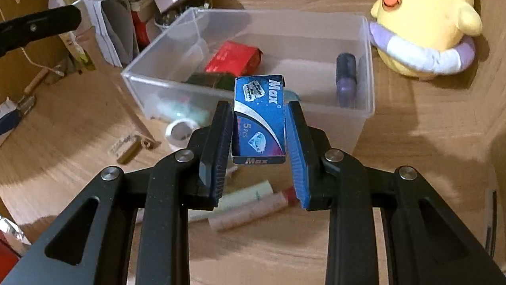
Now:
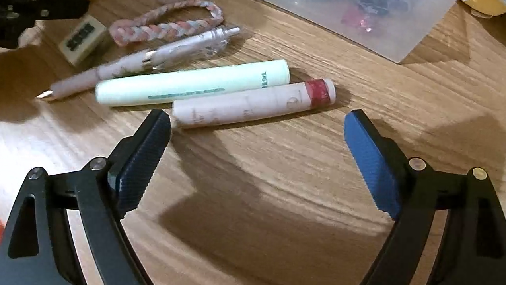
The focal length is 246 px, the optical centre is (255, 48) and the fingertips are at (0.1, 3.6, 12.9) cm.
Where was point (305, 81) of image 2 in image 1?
[282, 190]
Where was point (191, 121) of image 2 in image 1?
[220, 227]
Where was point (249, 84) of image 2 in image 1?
[249, 201]
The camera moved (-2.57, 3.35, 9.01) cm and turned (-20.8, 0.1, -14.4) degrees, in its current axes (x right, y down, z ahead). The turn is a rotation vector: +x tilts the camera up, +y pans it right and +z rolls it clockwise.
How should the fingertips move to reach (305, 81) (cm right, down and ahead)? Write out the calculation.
Same point in image 1: (282, 190)
Lens distortion: large, but it has little effect on this depth
Without the rotation = (282, 190) rotated by (20.8, -0.1, 14.4) degrees = (257, 90)
Parallax in x = 257 - 305 = -48 px
Pixels from centre = 257 - 255 = 2 px
Depth = (focal length * move right - pixels from centre * move ahead) / parallax = (246 * (-2.57) - 2 * 9.01) / (-48) = (-632.22 - 18.02) / (-48) = -650.24 / (-48) = 13.5 cm
Right of the camera = (x - centre x) * depth / focal length = (305 - 255) * 13.5 / 246 = 2.7 cm
Down from the camera = (y - centre y) * depth / focal length = (81 - 48) * 13.5 / 246 = 1.8 cm
Offset = (right, down, depth) - fingertips = (2.7, 1.8, 13.5) - (0.1, 3.6, 12.9) = (2.6, -1.8, 0.6) cm
Would closing now pinch that exact spot? maybe
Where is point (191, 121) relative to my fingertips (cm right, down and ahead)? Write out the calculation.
Same point in image 1: (220, 227)
Lens distortion: too large to triangulate
Depth: about 11.4 cm
Right of the camera: about -3.2 cm
Down from the camera: about 3.5 cm
Offset = (right, down, depth) - fingertips = (-3.2, 3.5, 11.4) - (0.1, 3.6, 12.9) = (-3.3, -0.1, -1.5) cm
Would closing now pinch that exact spot? maybe
